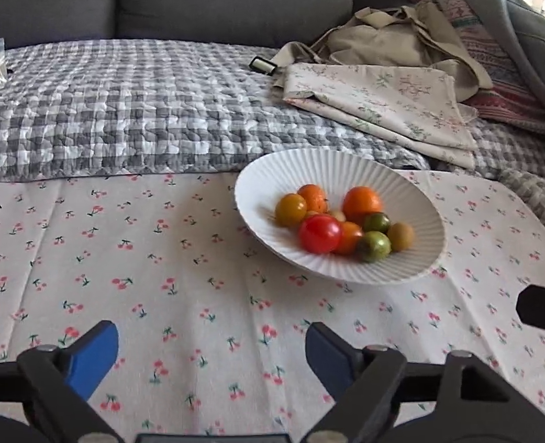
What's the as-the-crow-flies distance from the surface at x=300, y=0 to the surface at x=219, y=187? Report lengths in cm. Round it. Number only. 63
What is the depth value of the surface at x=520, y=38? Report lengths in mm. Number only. 584
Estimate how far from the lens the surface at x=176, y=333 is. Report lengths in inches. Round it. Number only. 11
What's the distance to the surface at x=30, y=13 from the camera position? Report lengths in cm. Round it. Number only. 70
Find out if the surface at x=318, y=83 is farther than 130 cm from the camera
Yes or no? no
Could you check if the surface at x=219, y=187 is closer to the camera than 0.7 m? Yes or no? yes
